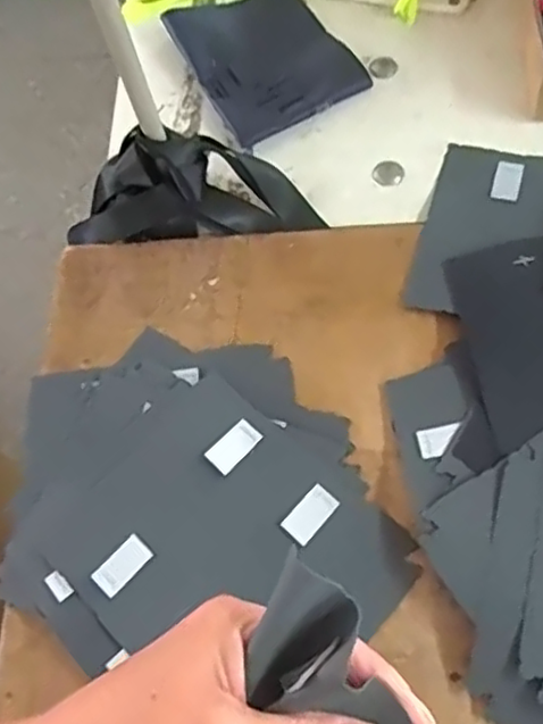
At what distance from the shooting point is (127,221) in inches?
22.66

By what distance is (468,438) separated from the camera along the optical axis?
0.467 metres

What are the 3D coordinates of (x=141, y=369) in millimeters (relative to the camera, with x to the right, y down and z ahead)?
(-94, 6, 529)

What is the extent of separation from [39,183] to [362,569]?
1.559 metres

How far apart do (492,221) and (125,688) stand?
435mm

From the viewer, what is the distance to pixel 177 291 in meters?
0.565

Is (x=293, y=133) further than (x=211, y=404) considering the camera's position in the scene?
Yes

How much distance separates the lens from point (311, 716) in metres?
0.234

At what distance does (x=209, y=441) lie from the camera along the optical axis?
488 millimetres

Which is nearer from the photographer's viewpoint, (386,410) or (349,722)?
(349,722)

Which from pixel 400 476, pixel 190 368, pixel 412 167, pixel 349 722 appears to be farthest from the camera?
pixel 412 167

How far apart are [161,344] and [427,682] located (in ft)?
0.956

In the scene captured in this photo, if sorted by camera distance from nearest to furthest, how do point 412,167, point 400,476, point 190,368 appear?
point 400,476, point 190,368, point 412,167

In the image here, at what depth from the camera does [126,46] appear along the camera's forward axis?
1.545 feet

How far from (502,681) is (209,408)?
24.8 centimetres

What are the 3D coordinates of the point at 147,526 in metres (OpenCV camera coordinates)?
(-0.081, 0.108, 0.478)

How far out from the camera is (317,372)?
51.4cm

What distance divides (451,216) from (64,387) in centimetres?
32.3

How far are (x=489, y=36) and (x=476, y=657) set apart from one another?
0.509 meters

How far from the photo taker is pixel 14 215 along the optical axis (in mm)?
1715

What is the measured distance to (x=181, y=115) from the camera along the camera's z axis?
0.647 meters

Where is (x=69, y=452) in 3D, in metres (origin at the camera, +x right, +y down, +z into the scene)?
(-0.141, 0.064, 0.514)

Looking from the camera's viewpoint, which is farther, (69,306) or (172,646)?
(69,306)
